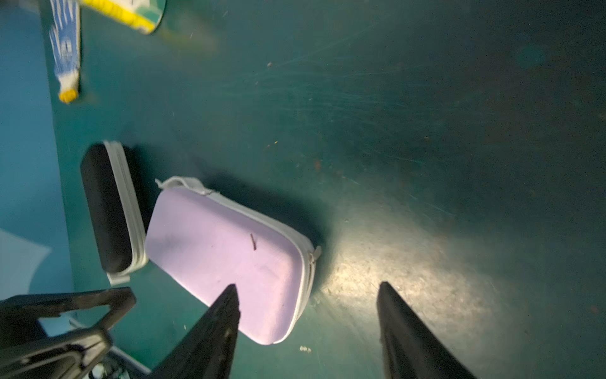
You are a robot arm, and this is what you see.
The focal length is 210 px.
Operator: To tow the black sleeve at <104, 210> farther from the lilac sleeve at <229, 259>, which way should the robot drag it, left or right?
Options: left | right
Robot: left
Operator: If a hook dragged the black sleeve at <104, 210> horizontally until it lined up with the picture's centre, would it move left or right?
Options: right | left
Robot: right
